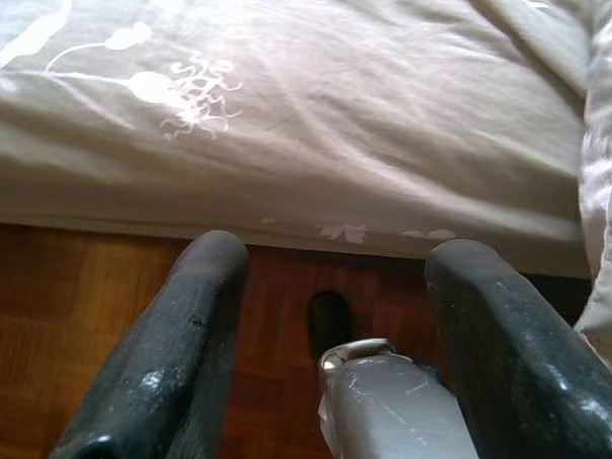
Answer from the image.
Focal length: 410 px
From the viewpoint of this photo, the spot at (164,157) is 0.283 metres away.
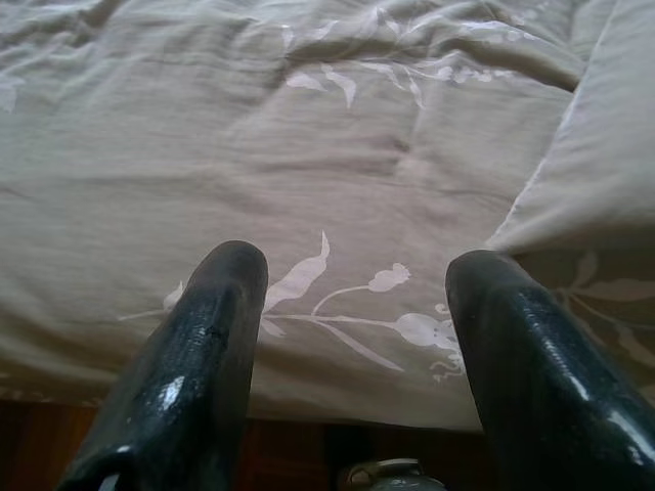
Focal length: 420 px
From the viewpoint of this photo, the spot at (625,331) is 0.240 metres away.
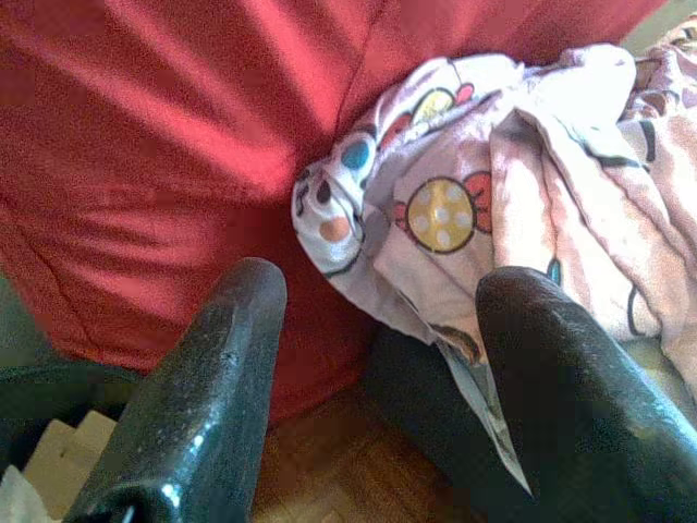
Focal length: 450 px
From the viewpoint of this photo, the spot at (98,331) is 0.406 metres away.
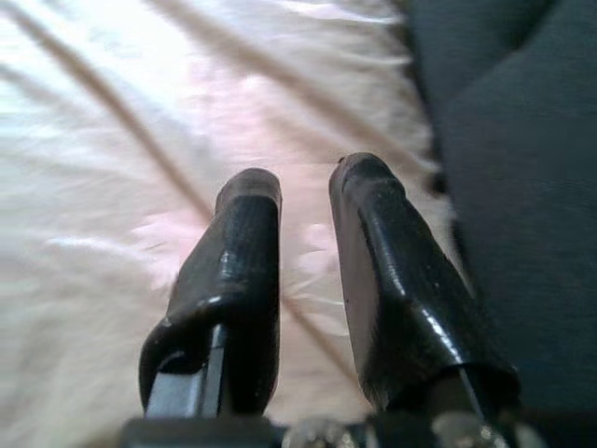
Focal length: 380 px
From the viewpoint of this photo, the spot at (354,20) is 0.300 metres away.
